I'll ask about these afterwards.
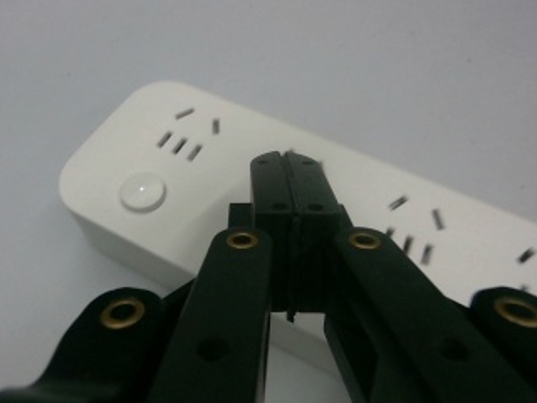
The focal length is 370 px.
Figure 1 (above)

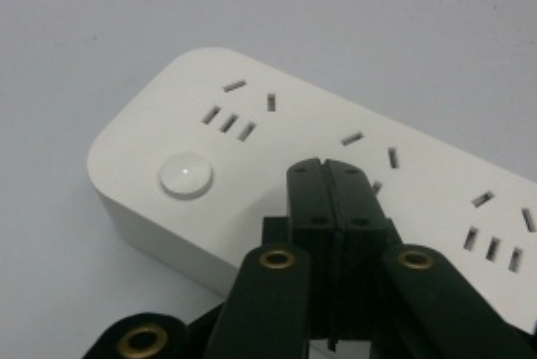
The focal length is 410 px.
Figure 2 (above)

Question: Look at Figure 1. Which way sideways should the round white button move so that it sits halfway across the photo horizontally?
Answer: right

